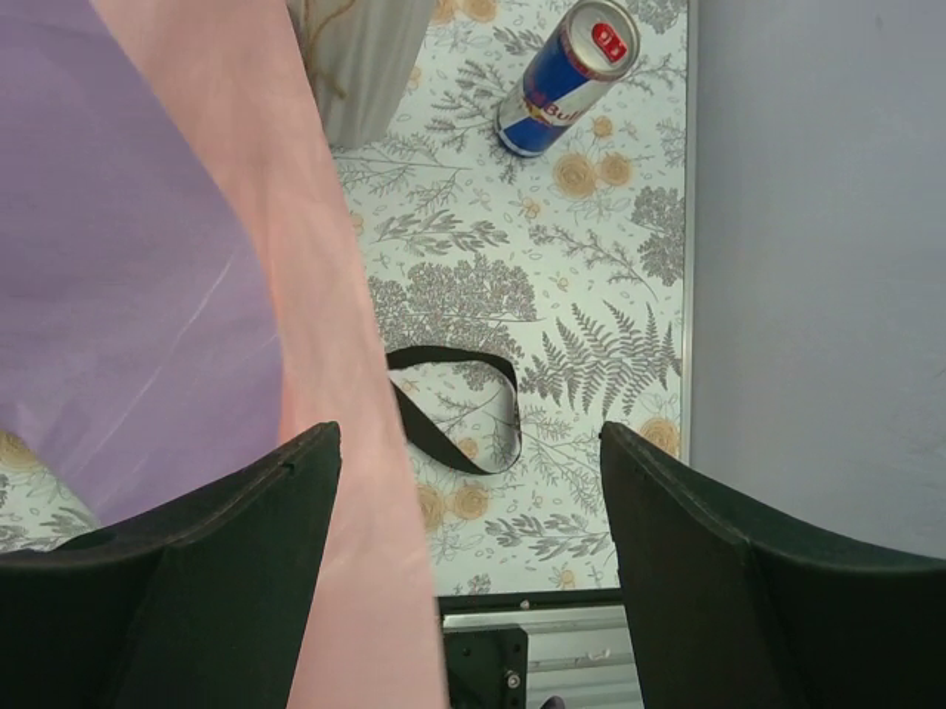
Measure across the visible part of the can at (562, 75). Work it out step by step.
Actual size ≈ 4.9 cm
Edges: (539, 52), (592, 105)
Size in the image = √((592 - 539)² + (105 - 52)²) = 75 px
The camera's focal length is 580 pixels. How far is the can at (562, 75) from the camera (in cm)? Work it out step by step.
Depth = focal length × actual size / size in the image = 580 × 4.9 / 75 = 37.9 cm
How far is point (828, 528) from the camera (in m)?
0.41
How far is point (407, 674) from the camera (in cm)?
32.1
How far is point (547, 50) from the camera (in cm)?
37.0
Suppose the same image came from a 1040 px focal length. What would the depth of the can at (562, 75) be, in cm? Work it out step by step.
Depth = focal length × actual size / size in the image = 1040 × 4.9 / 75 = 67.9 cm
